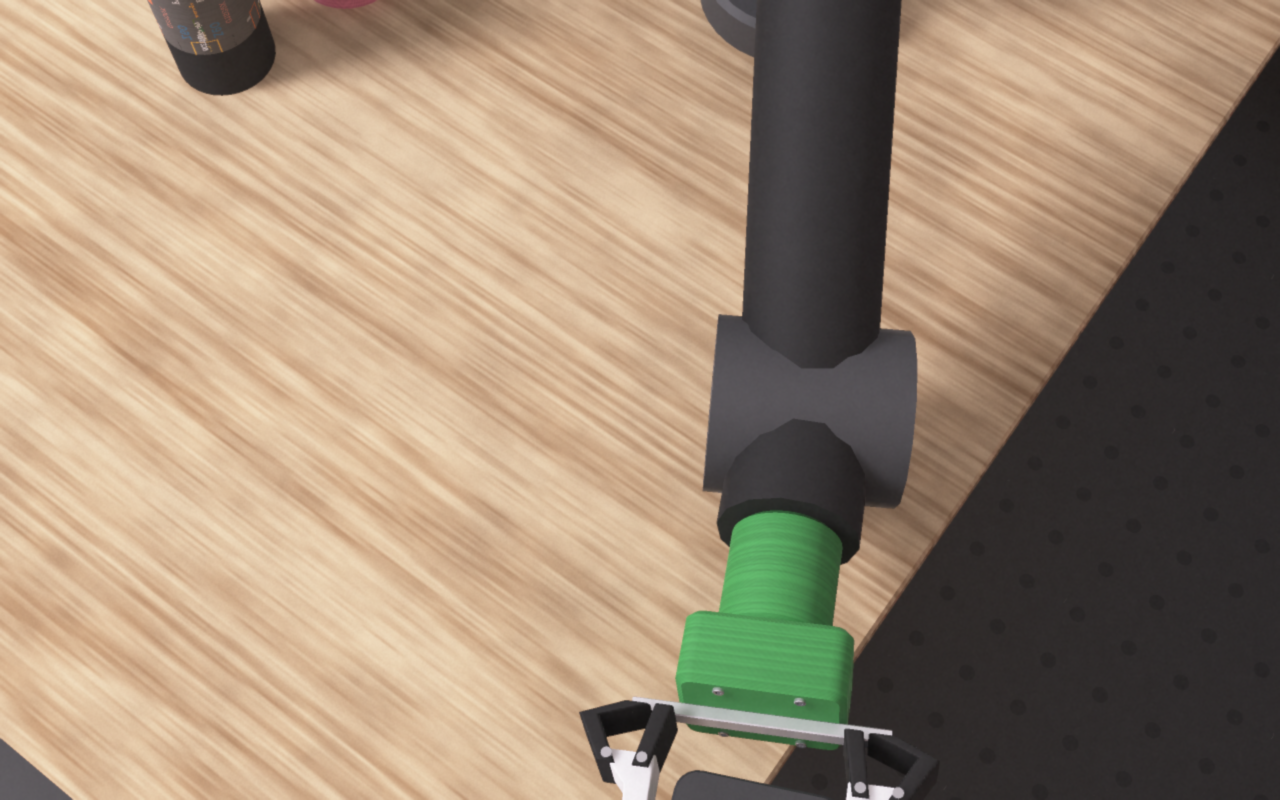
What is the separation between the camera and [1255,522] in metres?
1.459

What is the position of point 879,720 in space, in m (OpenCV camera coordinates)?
(0.218, 0.292, 1.379)

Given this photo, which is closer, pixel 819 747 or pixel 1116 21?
pixel 819 747

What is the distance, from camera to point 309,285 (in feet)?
2.818

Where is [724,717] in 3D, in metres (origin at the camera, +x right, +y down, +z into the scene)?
(0.036, 0.134, 0.639)

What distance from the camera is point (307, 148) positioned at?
897 millimetres

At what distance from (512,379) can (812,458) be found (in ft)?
0.719

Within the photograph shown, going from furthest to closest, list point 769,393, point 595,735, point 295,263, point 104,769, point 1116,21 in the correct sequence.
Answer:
1. point 1116,21
2. point 295,263
3. point 104,769
4. point 769,393
5. point 595,735

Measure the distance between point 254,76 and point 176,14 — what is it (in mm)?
74

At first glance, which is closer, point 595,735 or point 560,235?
point 595,735

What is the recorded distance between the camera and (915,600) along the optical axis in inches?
56.15

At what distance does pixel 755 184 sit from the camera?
0.698 m

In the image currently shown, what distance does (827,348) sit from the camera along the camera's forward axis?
69.2 cm

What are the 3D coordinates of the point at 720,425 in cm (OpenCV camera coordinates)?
(3.7, 1.2, 69.0)

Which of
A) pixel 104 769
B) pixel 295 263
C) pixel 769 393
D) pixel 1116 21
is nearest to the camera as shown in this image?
pixel 769 393

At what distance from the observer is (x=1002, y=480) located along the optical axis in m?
1.476

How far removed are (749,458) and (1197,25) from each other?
0.464 metres

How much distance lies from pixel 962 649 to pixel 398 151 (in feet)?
2.543

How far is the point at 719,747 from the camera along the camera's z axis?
75.1 centimetres

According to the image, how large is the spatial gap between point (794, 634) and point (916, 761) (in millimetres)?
70

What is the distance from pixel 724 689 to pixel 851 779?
62 mm

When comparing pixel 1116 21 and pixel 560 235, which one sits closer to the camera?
pixel 560 235

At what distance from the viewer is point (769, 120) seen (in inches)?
26.94
